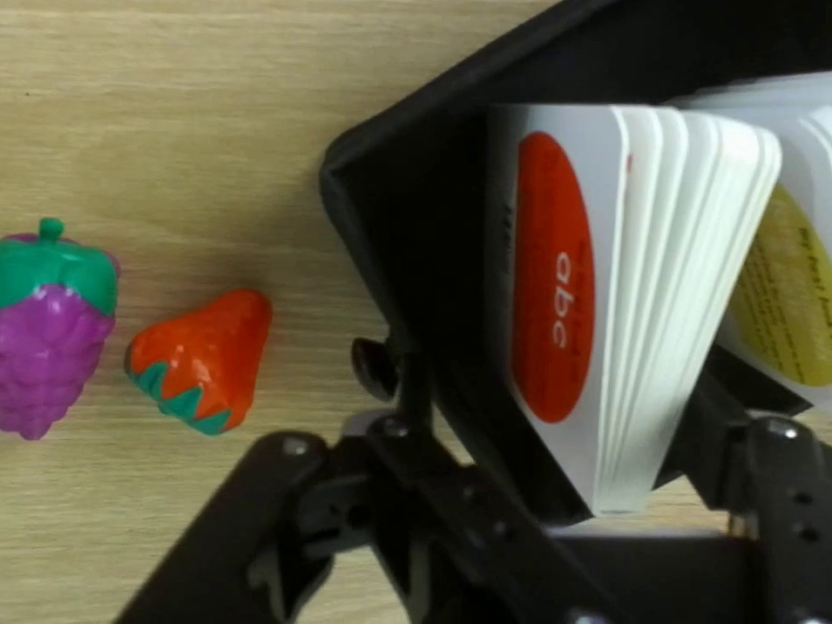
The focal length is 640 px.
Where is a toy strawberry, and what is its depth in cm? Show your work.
Position in the image: (204, 363)
Edge pixels: (187, 313), (236, 425)
Apparent size = sqrt((236 - 187)**2 + (425 - 313)**2) = 122 px
True size ~ 4.2 cm
Distance from the camera = focal length * true size / apparent size = 640 * 4.2 / 122 = 22.0 cm
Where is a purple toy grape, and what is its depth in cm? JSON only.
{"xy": [39, 336], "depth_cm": 19.0}
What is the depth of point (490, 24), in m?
0.218
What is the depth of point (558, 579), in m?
0.076
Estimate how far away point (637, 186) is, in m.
0.129
